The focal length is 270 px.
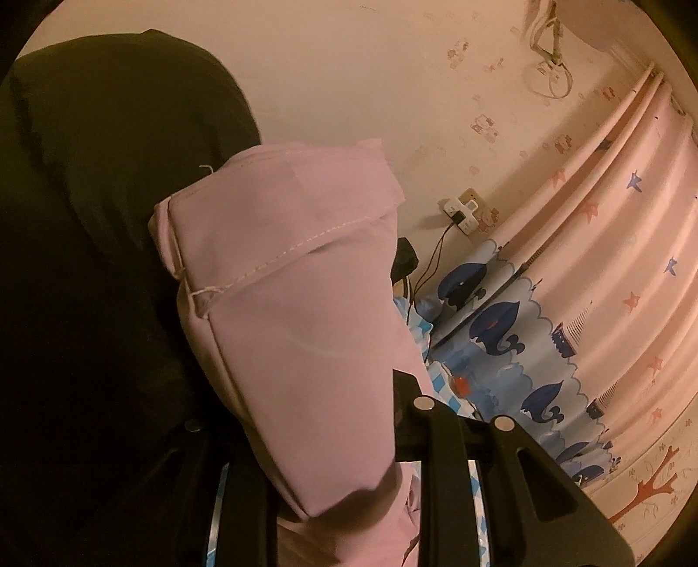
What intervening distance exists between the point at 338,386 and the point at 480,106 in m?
1.141

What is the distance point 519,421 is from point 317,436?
3.910 ft

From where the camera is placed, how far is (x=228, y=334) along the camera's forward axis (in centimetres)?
6.2

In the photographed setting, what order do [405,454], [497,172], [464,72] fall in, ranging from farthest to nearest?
[497,172] > [464,72] > [405,454]

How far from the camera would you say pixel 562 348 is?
740 millimetres

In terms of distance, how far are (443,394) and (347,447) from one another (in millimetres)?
789

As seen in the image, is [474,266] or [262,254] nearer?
[262,254]

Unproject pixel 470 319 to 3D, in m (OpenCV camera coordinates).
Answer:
(0.421, 0.110, 0.835)

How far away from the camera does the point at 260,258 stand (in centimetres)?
6.5

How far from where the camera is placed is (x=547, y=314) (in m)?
0.747

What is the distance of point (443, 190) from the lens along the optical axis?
91.1cm

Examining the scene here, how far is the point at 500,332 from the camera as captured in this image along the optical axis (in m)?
0.842

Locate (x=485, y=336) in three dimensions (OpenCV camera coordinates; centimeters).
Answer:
(49.2, 17.3, 84.9)

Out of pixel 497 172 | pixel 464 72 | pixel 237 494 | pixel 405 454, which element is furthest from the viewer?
pixel 497 172

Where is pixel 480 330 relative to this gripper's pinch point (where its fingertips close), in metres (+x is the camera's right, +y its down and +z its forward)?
(0.456, 0.113, 0.697)

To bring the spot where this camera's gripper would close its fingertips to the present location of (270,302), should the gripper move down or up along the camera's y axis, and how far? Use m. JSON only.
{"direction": "up", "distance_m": 0.031}

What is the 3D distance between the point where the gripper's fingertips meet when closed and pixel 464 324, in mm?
830

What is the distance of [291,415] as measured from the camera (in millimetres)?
62

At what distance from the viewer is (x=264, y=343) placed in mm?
64

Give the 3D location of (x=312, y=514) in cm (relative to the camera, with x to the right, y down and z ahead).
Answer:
(-0.9, 6.3, 5.5)

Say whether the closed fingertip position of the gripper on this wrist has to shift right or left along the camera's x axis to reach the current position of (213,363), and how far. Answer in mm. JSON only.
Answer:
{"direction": "left", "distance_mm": 33}

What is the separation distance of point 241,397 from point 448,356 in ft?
3.065

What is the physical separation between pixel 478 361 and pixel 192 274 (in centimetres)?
101.1

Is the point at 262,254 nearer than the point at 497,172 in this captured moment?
Yes

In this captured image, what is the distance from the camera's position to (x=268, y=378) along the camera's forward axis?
6.3 centimetres

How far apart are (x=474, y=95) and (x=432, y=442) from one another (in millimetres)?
1114
